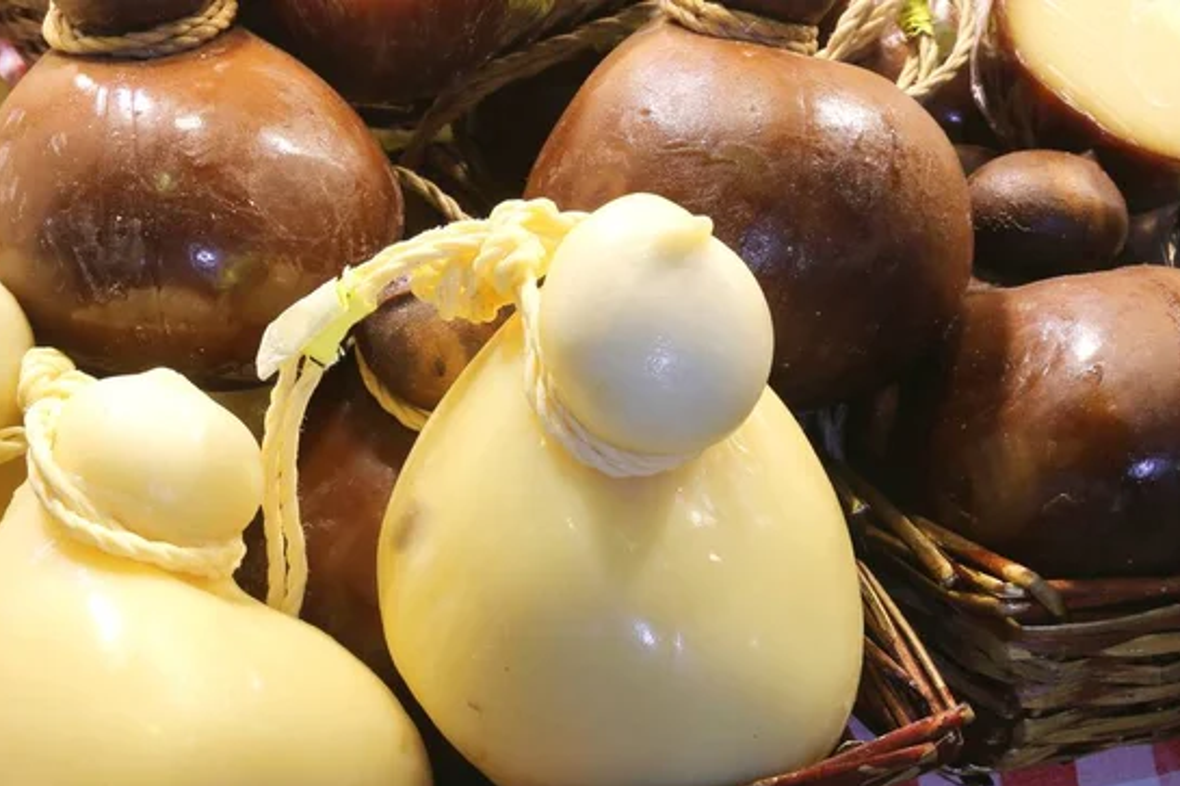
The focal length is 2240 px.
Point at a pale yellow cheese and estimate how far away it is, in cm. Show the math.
Position in the image: (618, 605)
Endpoints: (384, 531), (856, 674)
Span in pixels = √((856 − 384)² + (674 − 531)²) = 493 px
Real span ≈ 13.0 cm
Depth = focal length × real span ÷ span in pixels = 2240 × 13.0 ÷ 493 = 59.1 cm
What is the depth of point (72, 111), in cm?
66.3
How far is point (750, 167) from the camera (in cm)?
66.8
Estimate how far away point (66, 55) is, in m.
0.686
